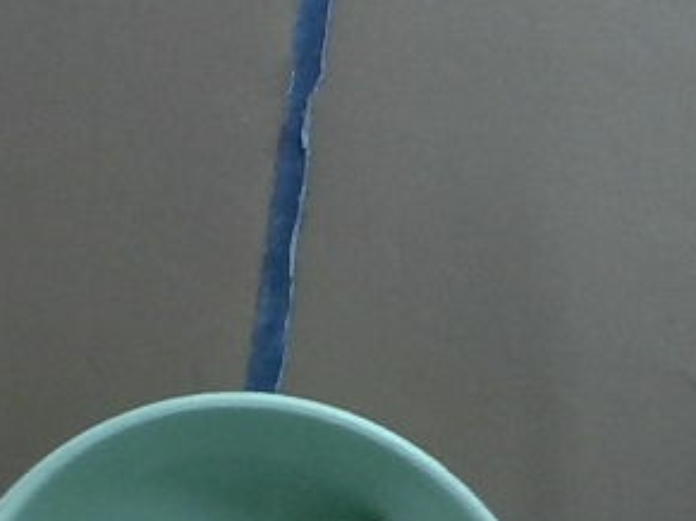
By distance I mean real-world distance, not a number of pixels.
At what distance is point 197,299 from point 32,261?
0.153 feet

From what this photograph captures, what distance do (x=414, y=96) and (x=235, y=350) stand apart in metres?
0.083

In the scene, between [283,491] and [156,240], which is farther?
[156,240]

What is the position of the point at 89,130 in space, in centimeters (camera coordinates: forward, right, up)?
(29.8, -7.1, 3.6)

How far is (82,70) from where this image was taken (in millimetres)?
299

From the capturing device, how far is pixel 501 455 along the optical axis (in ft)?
0.960

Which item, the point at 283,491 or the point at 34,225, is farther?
the point at 34,225

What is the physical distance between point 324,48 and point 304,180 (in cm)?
3.7

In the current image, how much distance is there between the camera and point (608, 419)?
29.4 cm

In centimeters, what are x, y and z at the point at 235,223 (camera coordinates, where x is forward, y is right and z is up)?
(29.6, -3.0, 1.0)

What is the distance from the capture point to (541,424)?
294mm

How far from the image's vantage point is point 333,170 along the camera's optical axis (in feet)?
0.977

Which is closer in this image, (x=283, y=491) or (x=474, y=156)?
(x=283, y=491)

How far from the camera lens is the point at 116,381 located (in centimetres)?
29.2

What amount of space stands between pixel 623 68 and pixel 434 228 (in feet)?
0.217

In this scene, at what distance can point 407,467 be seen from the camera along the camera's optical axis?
23.8cm

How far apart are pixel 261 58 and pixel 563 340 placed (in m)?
0.109

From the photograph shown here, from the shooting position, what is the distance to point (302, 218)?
297 mm

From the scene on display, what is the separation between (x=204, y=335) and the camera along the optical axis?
0.294 metres

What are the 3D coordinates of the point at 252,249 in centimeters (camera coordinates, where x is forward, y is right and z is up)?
(29.6, -2.6, 0.3)
